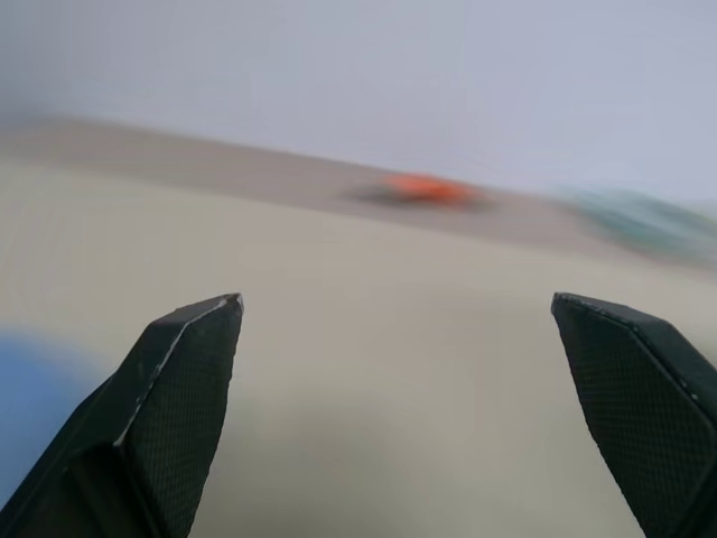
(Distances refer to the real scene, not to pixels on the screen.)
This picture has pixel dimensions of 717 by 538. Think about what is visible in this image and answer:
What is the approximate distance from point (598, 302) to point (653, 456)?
0.106 feet

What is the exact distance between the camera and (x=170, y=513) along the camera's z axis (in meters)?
0.07

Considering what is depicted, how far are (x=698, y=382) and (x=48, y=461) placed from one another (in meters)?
0.09

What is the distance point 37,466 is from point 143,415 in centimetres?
1.3

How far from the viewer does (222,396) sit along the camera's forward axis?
8.7 centimetres

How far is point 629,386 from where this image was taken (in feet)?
0.24

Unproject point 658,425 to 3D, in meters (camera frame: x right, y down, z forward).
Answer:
(0.045, 0.023, 0.066)

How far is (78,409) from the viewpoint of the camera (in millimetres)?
60

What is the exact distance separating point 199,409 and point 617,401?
7.2cm

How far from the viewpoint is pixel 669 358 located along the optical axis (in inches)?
2.60

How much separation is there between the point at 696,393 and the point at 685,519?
1.8 cm

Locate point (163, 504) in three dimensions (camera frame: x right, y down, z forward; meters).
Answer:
(-0.028, 0.034, 0.063)

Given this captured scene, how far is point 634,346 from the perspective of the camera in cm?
7.1

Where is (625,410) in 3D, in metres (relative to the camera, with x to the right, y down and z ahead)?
(0.045, 0.024, 0.074)

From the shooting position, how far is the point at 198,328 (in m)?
0.08

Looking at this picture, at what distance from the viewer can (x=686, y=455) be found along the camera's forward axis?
6.0cm

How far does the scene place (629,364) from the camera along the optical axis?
0.07 metres
